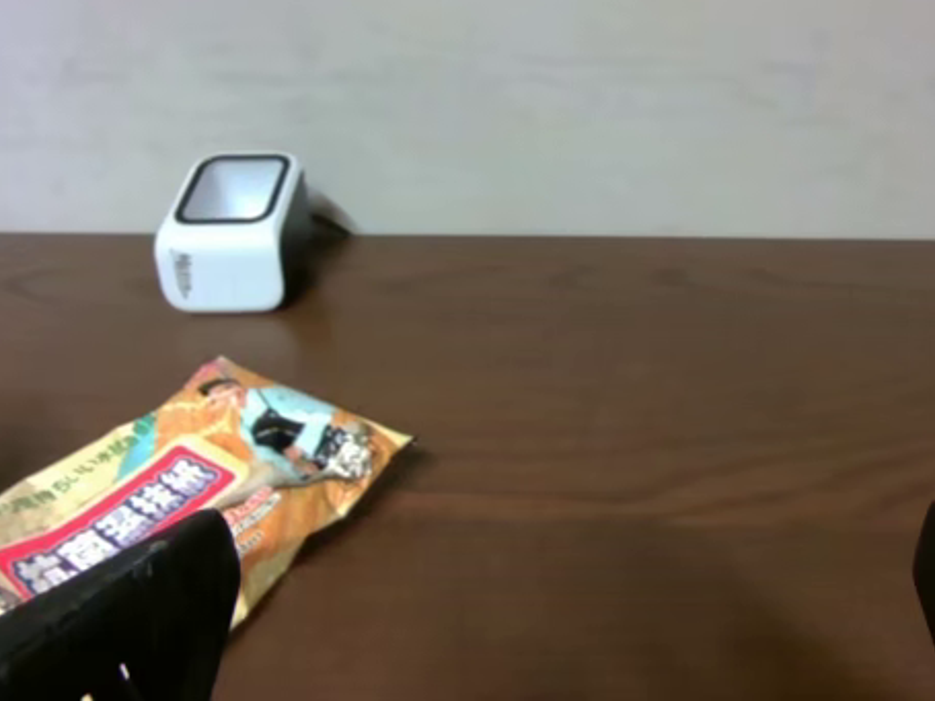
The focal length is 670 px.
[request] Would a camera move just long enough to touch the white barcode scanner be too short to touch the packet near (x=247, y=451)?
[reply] No.
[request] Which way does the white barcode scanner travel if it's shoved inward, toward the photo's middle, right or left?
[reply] Right.
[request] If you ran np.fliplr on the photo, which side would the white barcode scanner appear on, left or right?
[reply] Right.
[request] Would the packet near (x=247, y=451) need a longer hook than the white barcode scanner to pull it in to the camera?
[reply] No.
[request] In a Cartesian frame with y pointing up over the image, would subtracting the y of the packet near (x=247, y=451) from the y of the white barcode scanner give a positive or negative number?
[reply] Positive.
